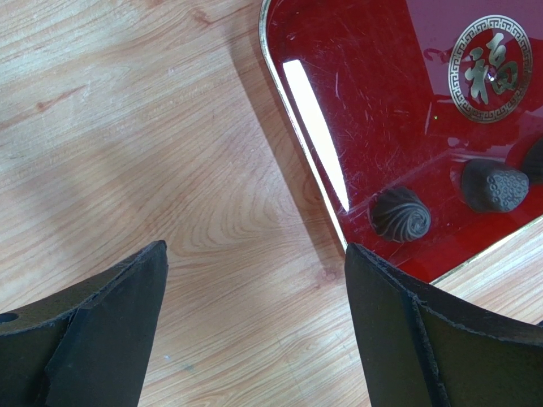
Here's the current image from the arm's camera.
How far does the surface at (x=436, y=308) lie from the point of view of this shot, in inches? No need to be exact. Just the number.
3
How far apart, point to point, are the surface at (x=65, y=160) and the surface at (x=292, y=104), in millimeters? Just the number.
104
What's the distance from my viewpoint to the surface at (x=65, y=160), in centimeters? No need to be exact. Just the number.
15
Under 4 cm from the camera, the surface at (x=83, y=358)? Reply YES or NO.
NO
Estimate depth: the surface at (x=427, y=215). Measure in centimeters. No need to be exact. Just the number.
19
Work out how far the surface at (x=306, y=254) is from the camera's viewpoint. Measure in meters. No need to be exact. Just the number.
0.20
